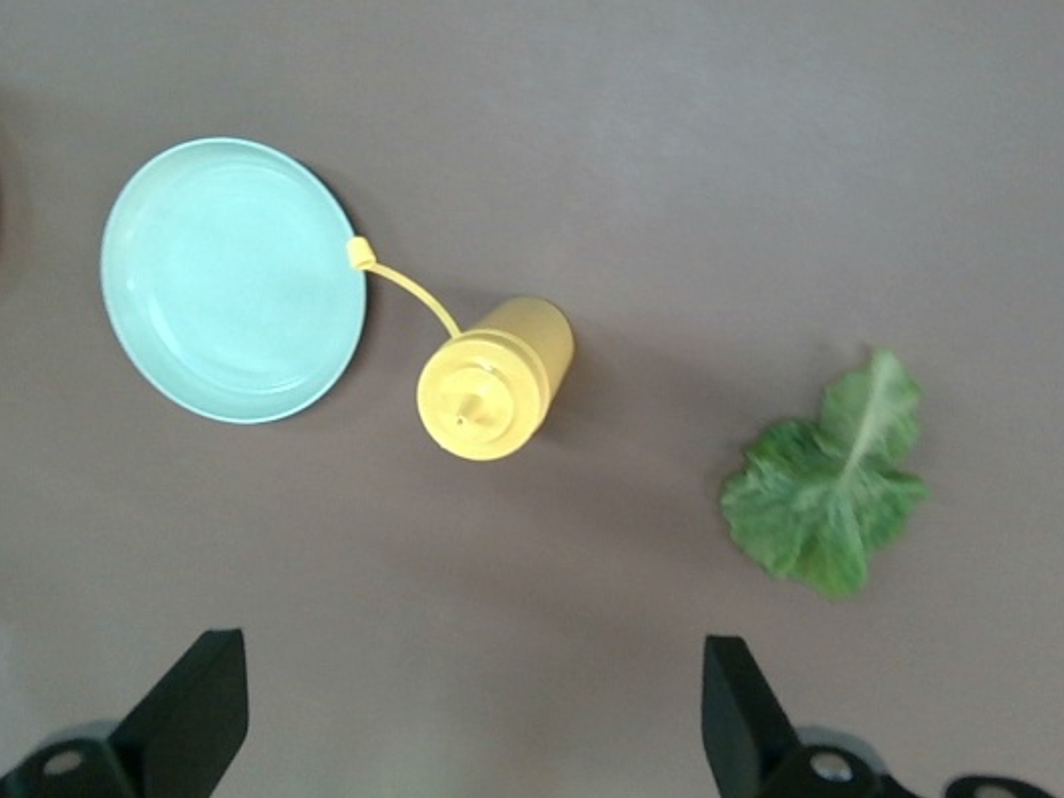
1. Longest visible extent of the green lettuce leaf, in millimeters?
155
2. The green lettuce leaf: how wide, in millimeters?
106
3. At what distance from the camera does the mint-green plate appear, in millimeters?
561
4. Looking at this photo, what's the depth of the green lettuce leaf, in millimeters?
508
